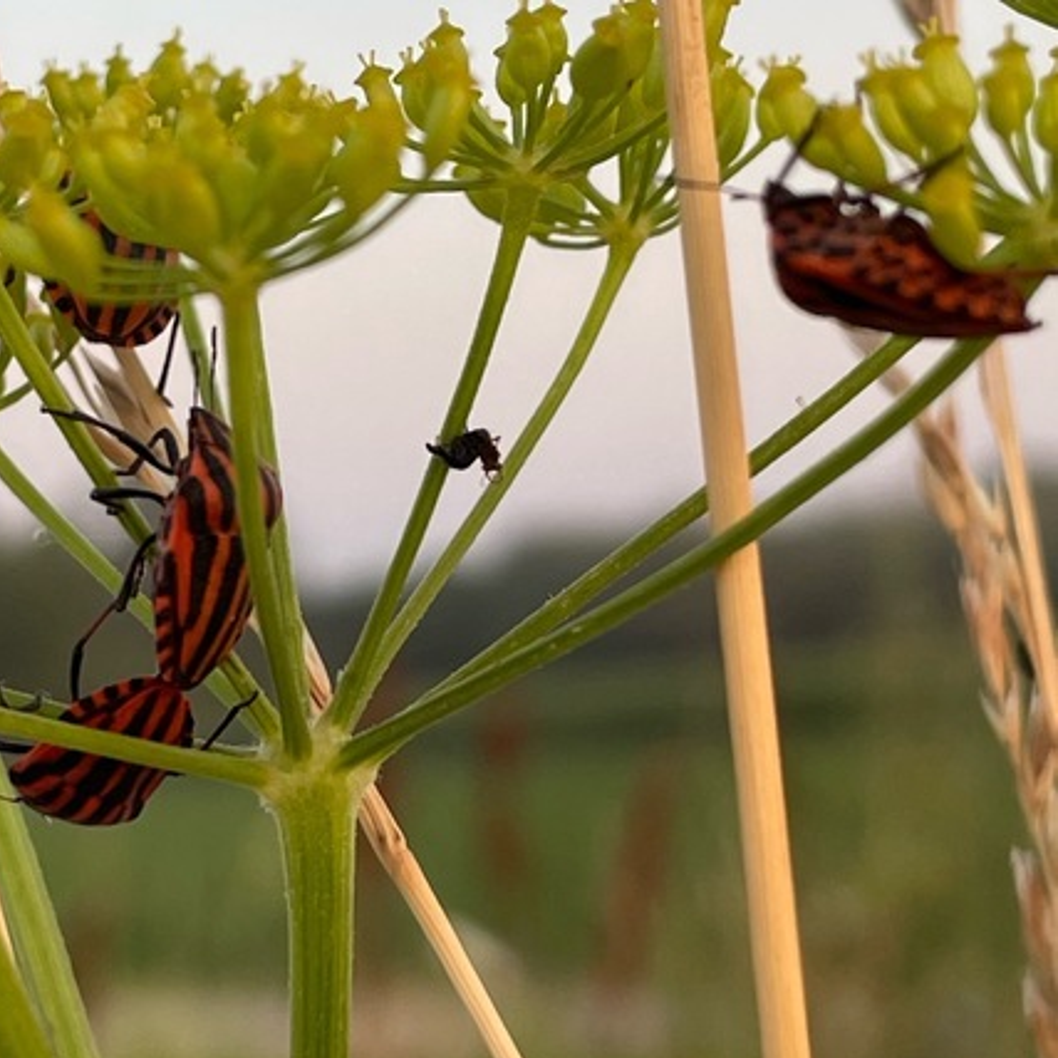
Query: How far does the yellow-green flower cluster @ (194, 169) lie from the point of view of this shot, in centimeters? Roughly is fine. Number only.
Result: 10
